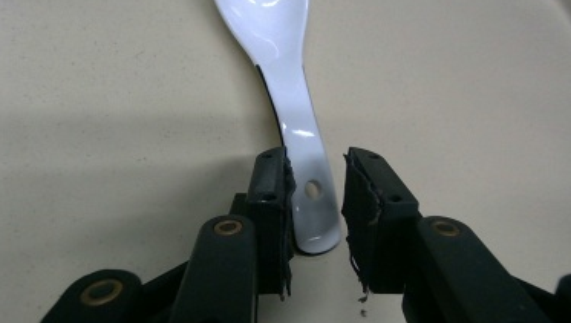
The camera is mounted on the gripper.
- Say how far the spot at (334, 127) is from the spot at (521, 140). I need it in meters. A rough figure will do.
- About 0.12 meters apart.
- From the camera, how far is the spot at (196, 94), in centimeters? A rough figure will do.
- Depth: 12 centimeters.
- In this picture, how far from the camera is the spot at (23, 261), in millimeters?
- Depth: 85 millimeters.
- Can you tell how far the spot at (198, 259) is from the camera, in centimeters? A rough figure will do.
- It's 6 centimeters away.
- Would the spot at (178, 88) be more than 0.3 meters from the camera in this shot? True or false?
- False
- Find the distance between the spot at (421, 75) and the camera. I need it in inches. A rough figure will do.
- The spot at (421, 75) sits about 7 inches away.
